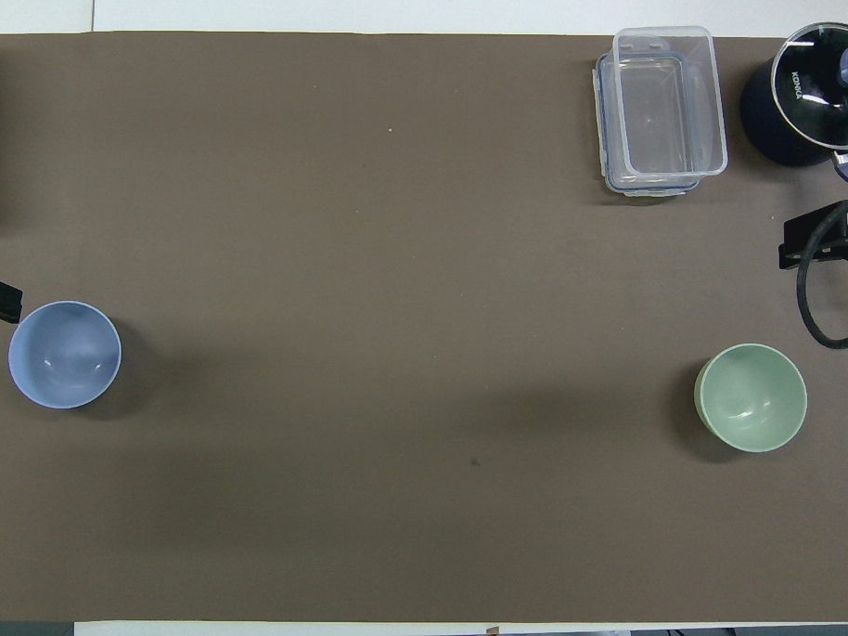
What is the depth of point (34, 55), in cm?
89.8
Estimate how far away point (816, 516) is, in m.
0.822
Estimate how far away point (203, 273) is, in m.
0.867
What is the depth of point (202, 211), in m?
0.875
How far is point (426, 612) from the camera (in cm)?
81.3
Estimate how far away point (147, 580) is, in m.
0.815
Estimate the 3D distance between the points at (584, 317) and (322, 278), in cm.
35.6
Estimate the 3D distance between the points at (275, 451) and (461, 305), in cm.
31.6
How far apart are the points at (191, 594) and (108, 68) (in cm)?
72.0
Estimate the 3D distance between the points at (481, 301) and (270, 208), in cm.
31.4
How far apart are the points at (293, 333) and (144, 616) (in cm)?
40.8
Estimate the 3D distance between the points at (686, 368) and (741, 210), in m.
0.235
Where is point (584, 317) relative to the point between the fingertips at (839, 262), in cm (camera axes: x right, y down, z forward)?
-9.5, 5.3, 32.7
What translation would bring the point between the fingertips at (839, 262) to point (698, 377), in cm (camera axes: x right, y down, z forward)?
5.1, 13.3, 31.4
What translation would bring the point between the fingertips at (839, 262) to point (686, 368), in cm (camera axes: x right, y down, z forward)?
3.9, 12.1, 32.0
